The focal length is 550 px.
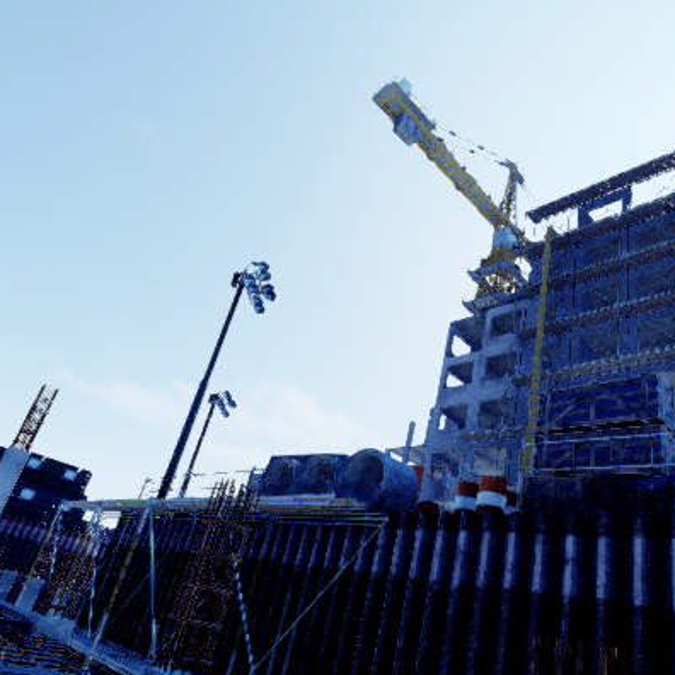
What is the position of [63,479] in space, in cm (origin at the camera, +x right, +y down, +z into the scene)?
(-2259, 1205, 4660)

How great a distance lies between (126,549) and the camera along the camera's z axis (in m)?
18.7

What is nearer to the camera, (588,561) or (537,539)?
(588,561)

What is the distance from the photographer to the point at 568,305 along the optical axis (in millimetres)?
40267

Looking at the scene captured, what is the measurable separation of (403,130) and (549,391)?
5289 centimetres

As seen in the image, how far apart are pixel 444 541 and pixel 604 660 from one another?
6.77 metres

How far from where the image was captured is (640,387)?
9178 mm

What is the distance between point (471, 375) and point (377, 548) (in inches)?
1553

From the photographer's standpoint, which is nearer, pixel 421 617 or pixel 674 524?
pixel 674 524

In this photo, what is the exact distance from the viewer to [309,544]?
1233 centimetres

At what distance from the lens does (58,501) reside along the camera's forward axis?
43.7 m

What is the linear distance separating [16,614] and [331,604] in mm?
6592

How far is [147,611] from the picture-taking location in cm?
1602

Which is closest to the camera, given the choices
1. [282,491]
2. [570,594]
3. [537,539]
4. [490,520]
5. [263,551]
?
[570,594]

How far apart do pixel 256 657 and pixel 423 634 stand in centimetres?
487

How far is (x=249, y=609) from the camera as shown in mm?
12688

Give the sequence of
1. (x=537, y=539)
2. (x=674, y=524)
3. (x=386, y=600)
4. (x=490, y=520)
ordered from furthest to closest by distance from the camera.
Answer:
(x=386, y=600), (x=490, y=520), (x=537, y=539), (x=674, y=524)

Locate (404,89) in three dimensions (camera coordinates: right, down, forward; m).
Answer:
(7.21, -25.37, 57.93)

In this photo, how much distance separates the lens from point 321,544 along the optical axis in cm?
1198

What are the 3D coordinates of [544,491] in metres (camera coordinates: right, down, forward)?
(3.75, 2.80, 9.39)

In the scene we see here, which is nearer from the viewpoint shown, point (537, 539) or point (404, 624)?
point (537, 539)

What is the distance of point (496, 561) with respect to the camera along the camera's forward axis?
28.4 feet

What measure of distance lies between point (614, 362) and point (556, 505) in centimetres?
2836
